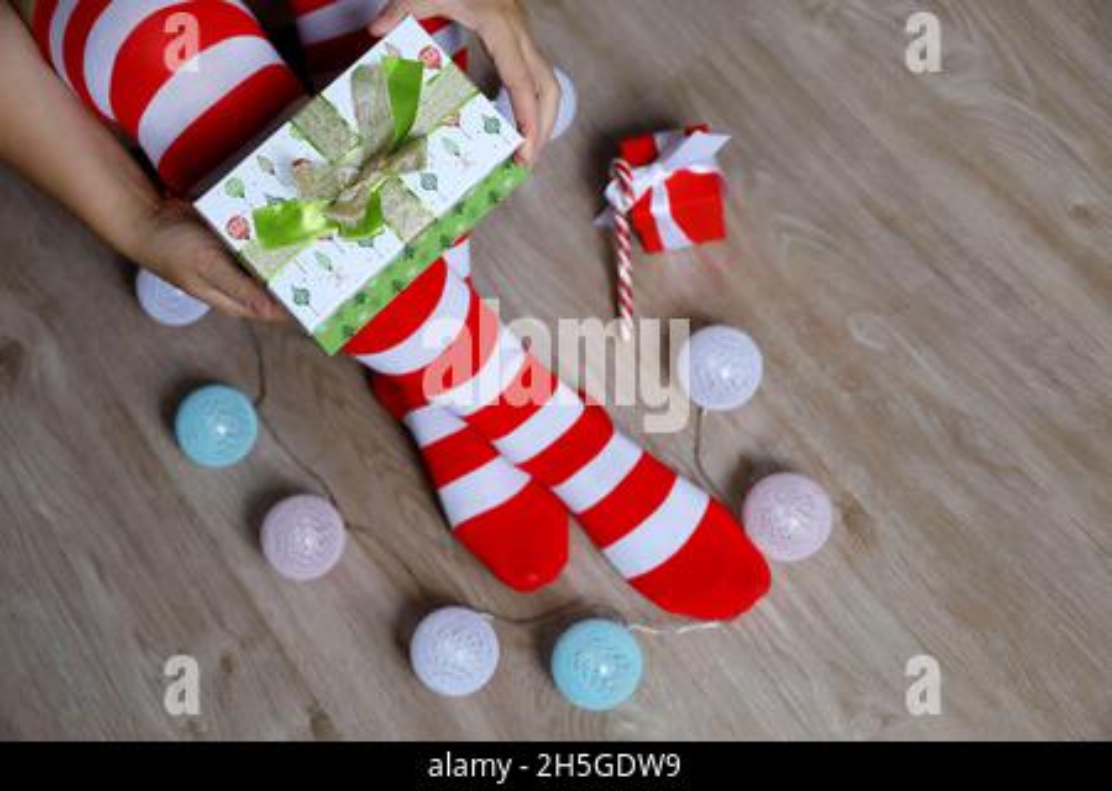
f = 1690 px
In this image, the depth of the candy cane is roughly 1229 mm.
As the crow flies, the red and white striped knee sock at <564, 451> to the gift box with green pattern at <366, 184> is 305 mm.
The photo places the green ribbon bow at <364, 159> at a depth of 978 mm.
The estimated depth of the red and white striped knee sock at <564, 451> from the camera is 1199 mm.
Depth-wise, of the spot at <878, 643> and the gift box with green pattern at <366, 184>, the nearer is the gift box with green pattern at <366, 184>.
The spot at <1019, 653> lies at roughly 1192 mm from the camera.
Judging by eye, the spot at <166, 154> is 1032 mm from the camera.
